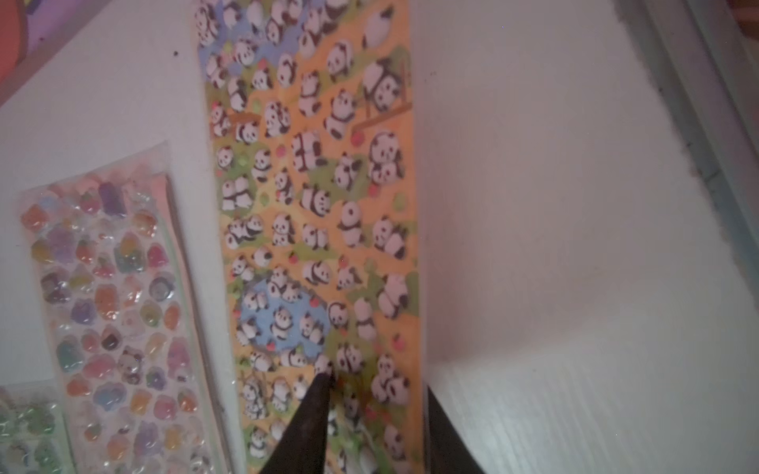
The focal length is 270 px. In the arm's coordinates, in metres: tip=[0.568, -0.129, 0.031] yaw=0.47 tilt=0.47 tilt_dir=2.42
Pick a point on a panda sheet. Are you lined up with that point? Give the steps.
Panda sheet: pixel (311, 172)
Going straight down, the gripper lands at: (368, 388)
Error right in the picture ≈ -0.019 m
Error up in the picture ≈ 0.070 m
Picture right, in the arm's axes = (cos(yaw), sin(yaw)) = (cos(0.47), sin(0.47)) = (0.892, 0.453)
Picture up, in the arm's axes = (-sin(yaw), cos(yaw)) = (-0.453, 0.892)
Move = error right × picture right + error up × picture up = -0.019 × (0.892, 0.453) + 0.070 × (-0.453, 0.892) = (-0.049, 0.054) m
New position = tip + move = (0.568, -0.129) + (-0.049, 0.054) = (0.519, -0.075) m
Distance to move = √((-0.049)² + 0.054²) = 0.073 m
Lined up (within 0.02 m)? 0.073 ≥ 0.02, so no
